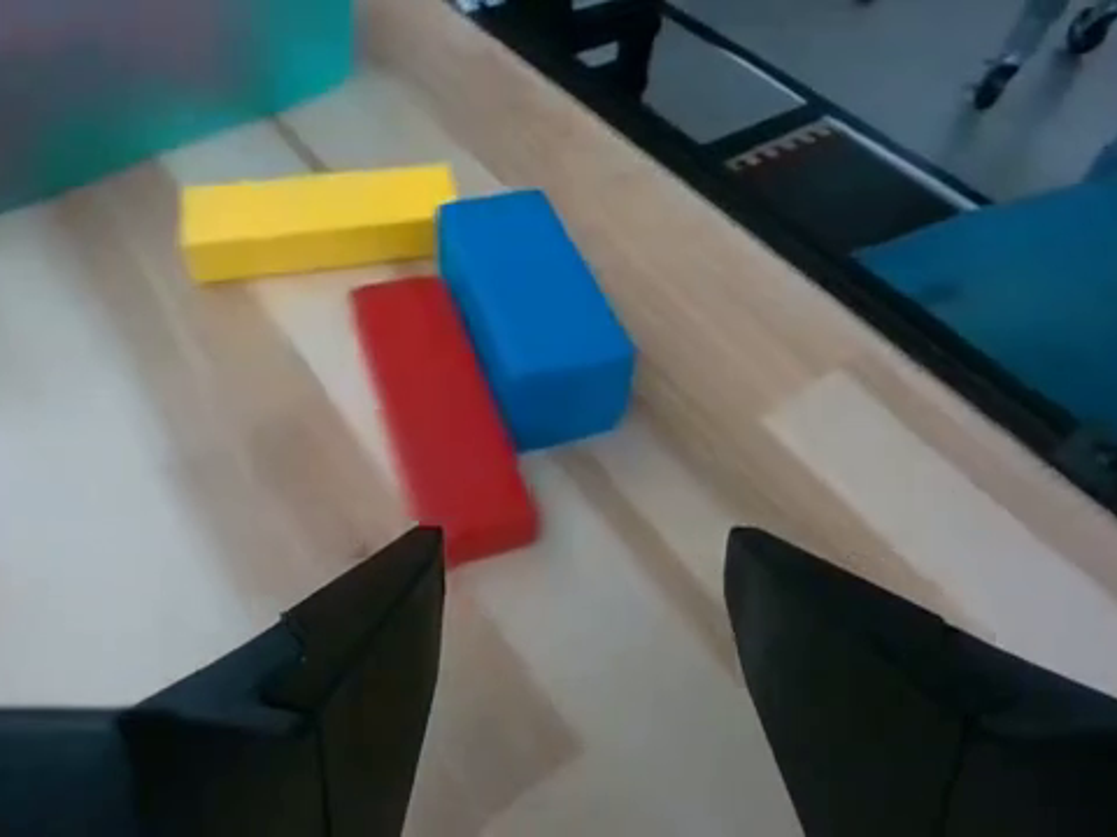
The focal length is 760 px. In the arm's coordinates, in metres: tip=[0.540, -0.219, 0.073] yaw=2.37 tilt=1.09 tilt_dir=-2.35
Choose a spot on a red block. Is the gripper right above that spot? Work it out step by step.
Red block: at (445, 419)
Where the gripper would land: (568, 703)
Error right in the picture ≈ -0.026 m
Error up in the picture ≈ 0.056 m
Picture right, in the arm's axes = (cos(yaw), sin(yaw)) = (cos(2.37), sin(2.37)) = (-0.717, 0.697)
Picture up, in the arm's axes = (-sin(yaw), cos(yaw)) = (-0.697, -0.717)
Move = error right · picture right + error up · picture up = -0.026 · (-0.717, 0.697) + 0.056 · (-0.697, -0.717) = (-0.020, -0.058) m
Target = tip + move = (0.540, -0.219) + (-0.020, -0.058) = (0.520, -0.277) m
Distance to move = √((-0.020)² + (-0.058)²) = 0.061 m
Lined up (within 0.02 m)? 0.061 ≥ 0.02, so no
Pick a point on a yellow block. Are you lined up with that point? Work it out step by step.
Yellow block: at (319, 222)
Where the gripper would land: (568, 703)
Error right in the picture ≈ -0.065 m
Error up in the picture ≈ 0.121 m
Picture right, in the arm's axes = (cos(yaw), sin(yaw)) = (cos(2.37), sin(2.37)) = (-0.717, 0.697)
Picture up, in the arm's axes = (-sin(yaw), cos(yaw)) = (-0.697, -0.717)
Move = error right · picture right + error up · picture up = -0.065 · (-0.717, 0.697) + 0.121 · (-0.697, -0.717) = (-0.038, -0.132) m
Target = tip + move = (0.540, -0.219) + (-0.038, -0.132) = (0.502, -0.351) m
Distance to move = √((-0.038)² + (-0.132)²) = 0.137 m
Lined up (within 0.02 m)? 0.137 ≥ 0.02, so no
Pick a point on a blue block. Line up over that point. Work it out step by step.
Blue block: at (536, 315)
Where the gripper would land: (568, 703)
Error right in the picture ≈ -0.006 m
Error up in the picture ≈ 0.075 m
Picture right, in the arm's axes = (cos(yaw), sin(yaw)) = (cos(2.37), sin(2.37)) = (-0.717, 0.697)
Picture up, in the arm's axes = (-sin(yaw), cos(yaw)) = (-0.697, -0.717)
Move = error right · picture right + error up · picture up = -0.006 · (-0.717, 0.697) + 0.075 · (-0.697, -0.717) = (-0.048, -0.058) m
Target = tip + move = (0.540, -0.219) + (-0.048, -0.058) = (0.492, -0.277) m
Distance to move = √((-0.048)² + (-0.058)²) = 0.075 m
Lined up already (within 0.02 m)? 0.075 ≥ 0.02, so no
